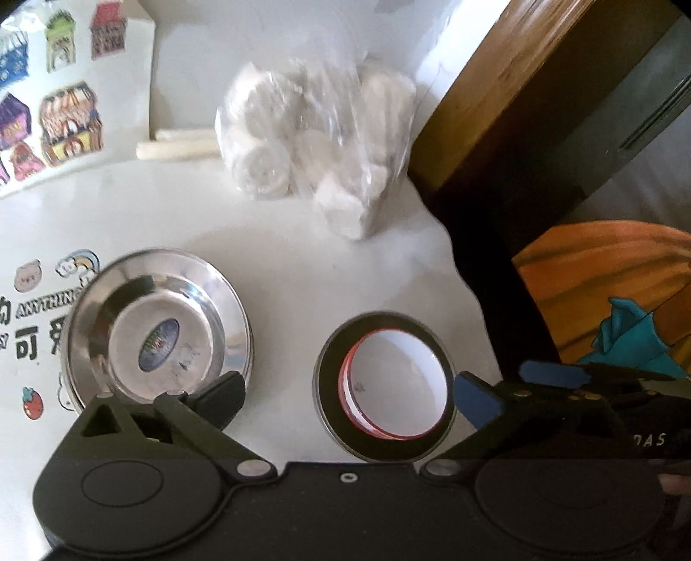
Prompt: What's the camera's distance to the spot at (333, 124), in metres? Tell me briefly.
Response: Maybe 0.250m.

Prompt: the depth at the spot at (558, 104), in metres? Tell me briefly.
Response: Around 0.304m.

Prompt: Tell me how far into the scene the spot at (404, 382) sits, measured from the camera. Report lengths in metres. Tell me briefly.
Response: Roughly 0.262m from the viewpoint.

Prompt: Depth of the spot at (411, 269) from the viewer, in metres? Tell me briefly.
Response: 0.367m, roughly.

Prompt: depth from camera for the spot at (309, 205)
Report lengths in metres. Tell me briefly.
Response: Roughly 0.353m from the viewpoint.

Prompt: How far into the scene is the spot at (131, 70), counting from the camera, in metres? Tell me briefly.
Response: Close to 0.204m.

Prompt: What's the camera's distance to the spot at (572, 328), in metres? Tell me briefly.
Response: 0.493m.

